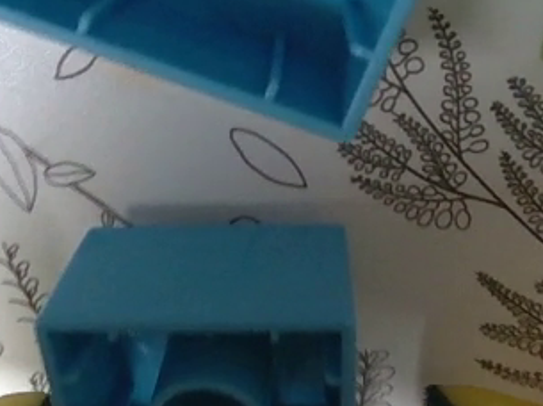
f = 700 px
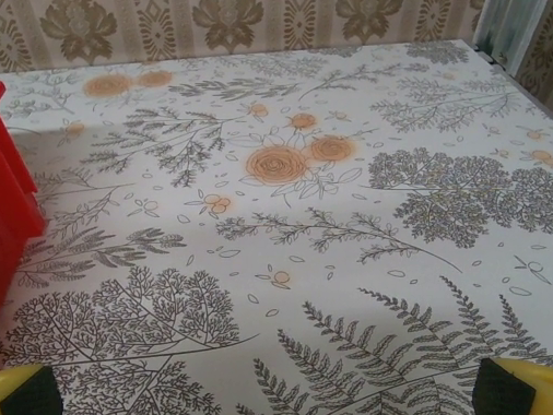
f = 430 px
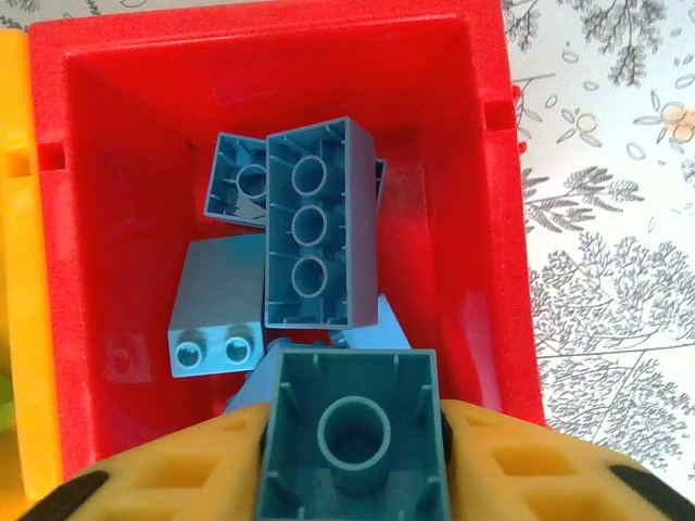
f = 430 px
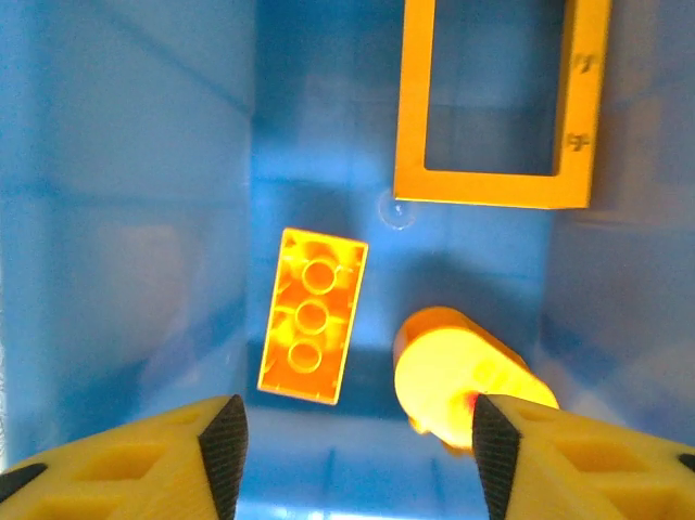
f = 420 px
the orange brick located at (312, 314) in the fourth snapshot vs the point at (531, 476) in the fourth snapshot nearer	point at (531, 476) in the fourth snapshot
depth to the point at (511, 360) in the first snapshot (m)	0.097
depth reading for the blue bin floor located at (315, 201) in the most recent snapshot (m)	0.177
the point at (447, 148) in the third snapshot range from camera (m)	0.136
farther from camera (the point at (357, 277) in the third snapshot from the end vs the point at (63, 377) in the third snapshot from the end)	point at (357, 277) in the third snapshot from the end
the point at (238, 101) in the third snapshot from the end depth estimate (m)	0.345
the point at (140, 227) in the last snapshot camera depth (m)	0.105
